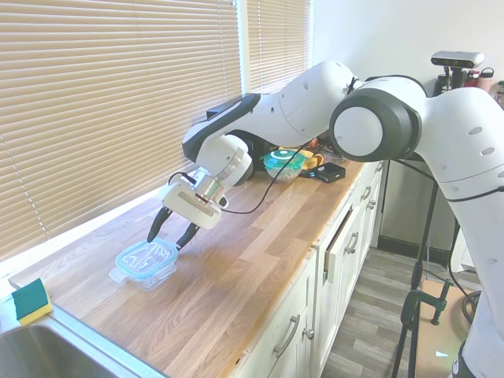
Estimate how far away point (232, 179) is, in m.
0.737
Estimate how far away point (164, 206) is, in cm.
79.1
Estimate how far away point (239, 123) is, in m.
0.615
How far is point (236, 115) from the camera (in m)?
0.606
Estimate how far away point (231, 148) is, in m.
0.729
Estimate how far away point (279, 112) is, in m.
0.561
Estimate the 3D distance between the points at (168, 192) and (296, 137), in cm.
35.7
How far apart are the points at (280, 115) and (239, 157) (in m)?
0.199
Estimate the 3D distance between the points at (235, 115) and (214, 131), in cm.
6.8
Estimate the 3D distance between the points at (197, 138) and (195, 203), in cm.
21.1
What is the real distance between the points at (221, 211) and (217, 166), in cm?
20.1
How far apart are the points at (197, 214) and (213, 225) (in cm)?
7.1
